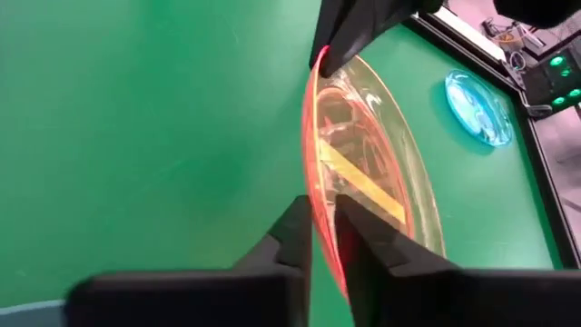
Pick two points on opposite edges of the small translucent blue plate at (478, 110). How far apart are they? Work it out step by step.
Real span ~ 15.5 cm
Opposite edges: (446, 77), (509, 141)
Apparent span = sqrt((509 - 446)**2 + (141 - 77)**2) = 90 px
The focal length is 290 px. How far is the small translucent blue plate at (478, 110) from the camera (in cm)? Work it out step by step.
Distance = focal length * real span / apparent span = 290 * 15.5 / 90 = 49.9 cm
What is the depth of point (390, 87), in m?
0.432
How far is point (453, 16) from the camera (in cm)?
64.6
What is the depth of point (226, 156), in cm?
26.3
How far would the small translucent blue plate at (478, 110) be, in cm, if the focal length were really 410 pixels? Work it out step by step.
Distance = focal length * real span / apparent span = 410 * 15.5 / 90 = 70.6 cm
